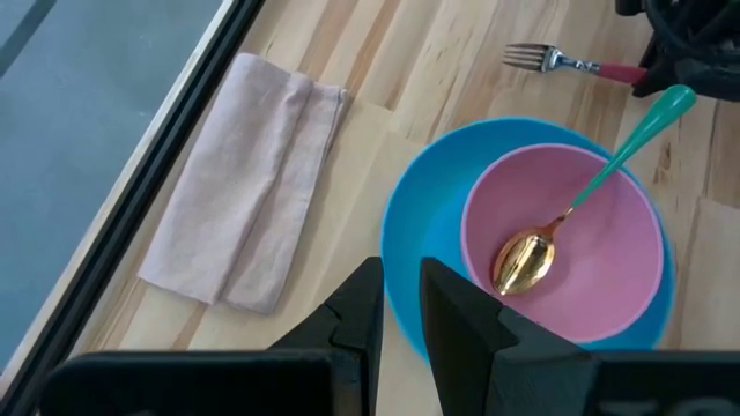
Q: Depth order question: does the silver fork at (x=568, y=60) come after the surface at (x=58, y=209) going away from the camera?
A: nope
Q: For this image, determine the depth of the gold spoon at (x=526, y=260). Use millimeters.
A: roughly 316 millimeters
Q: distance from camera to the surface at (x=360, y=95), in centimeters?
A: roughly 39.6 centimeters
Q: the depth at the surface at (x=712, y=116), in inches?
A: roughly 15.4 inches
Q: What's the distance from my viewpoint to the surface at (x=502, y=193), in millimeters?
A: roughly 319 millimeters
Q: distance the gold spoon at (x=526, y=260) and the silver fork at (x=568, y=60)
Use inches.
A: roughly 9.2 inches
